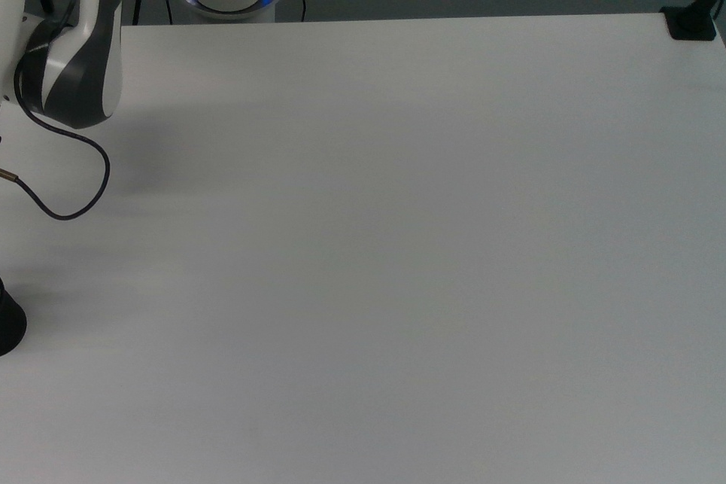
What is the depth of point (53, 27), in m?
0.692
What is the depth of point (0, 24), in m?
0.612
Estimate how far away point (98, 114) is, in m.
0.721
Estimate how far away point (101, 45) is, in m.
0.688
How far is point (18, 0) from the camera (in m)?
0.626
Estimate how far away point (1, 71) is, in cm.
63.5
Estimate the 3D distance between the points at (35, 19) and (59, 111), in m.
0.094
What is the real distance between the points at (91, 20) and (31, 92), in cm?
9.6
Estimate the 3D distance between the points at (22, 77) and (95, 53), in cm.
8.0
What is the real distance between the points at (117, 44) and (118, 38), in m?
0.006
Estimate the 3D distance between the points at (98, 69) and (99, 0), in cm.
6.8
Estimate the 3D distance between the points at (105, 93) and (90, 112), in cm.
2.6
